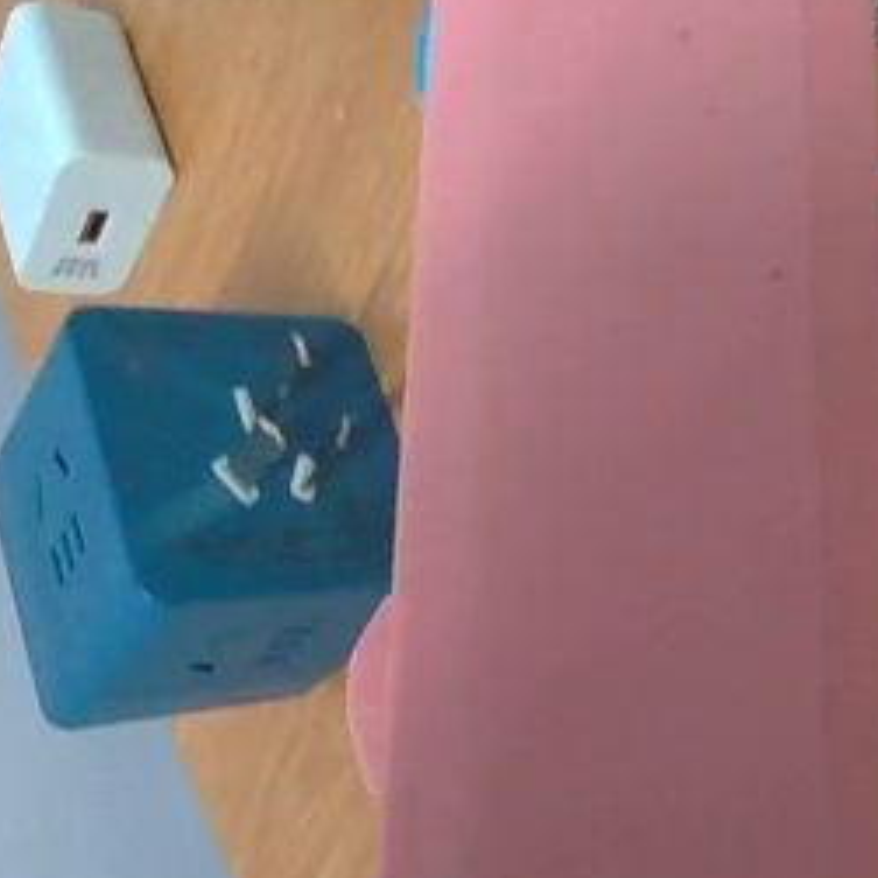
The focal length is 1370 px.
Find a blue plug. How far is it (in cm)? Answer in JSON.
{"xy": [194, 487], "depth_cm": 23.7}
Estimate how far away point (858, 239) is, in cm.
8.0
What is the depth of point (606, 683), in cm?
7.3
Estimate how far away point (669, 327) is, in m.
0.078
